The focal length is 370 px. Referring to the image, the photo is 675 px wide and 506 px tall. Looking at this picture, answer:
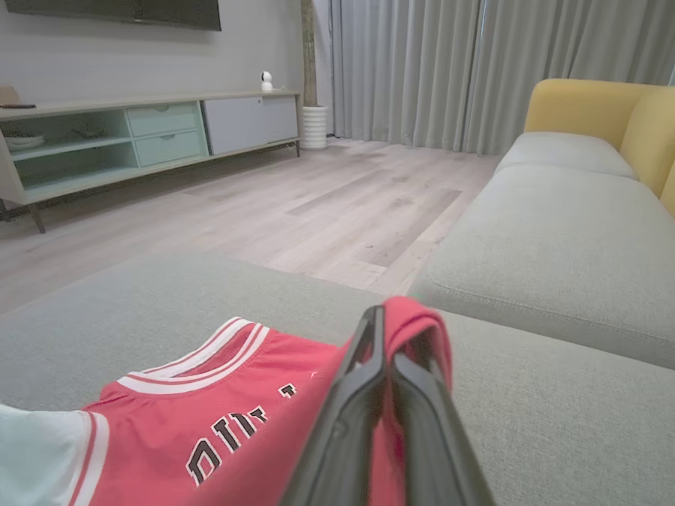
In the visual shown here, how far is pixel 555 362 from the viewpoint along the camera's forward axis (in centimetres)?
37.5

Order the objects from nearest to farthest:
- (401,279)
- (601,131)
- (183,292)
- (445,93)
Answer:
(183,292), (401,279), (601,131), (445,93)

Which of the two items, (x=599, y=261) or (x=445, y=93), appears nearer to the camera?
(x=599, y=261)

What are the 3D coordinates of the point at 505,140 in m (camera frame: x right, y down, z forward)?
(1.569, -1.061, 3.373)

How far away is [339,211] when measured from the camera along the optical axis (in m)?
1.99

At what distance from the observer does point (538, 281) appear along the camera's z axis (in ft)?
1.91

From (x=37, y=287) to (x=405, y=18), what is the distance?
11.462 feet

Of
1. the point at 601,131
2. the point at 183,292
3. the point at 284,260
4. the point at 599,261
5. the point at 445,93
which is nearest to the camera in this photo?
the point at 183,292

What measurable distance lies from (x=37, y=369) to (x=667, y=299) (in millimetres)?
847

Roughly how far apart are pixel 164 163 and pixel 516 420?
7.554ft

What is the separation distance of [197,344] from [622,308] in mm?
599

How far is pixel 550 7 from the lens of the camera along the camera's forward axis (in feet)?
9.38

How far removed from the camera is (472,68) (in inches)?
130.80

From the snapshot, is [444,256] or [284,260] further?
[284,260]

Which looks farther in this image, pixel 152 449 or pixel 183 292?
pixel 183 292

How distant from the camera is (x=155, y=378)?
0.37 meters

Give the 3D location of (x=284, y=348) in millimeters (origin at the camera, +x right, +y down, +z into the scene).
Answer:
(-54, 98, 380)

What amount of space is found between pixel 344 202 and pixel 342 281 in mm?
905

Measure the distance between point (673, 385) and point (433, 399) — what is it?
1.496ft

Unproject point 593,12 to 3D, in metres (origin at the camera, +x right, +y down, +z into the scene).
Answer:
(1.972, -1.876, 2.724)

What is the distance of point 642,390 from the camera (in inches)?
12.99

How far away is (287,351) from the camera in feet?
1.24

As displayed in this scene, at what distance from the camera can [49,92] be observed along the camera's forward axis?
198.8 cm
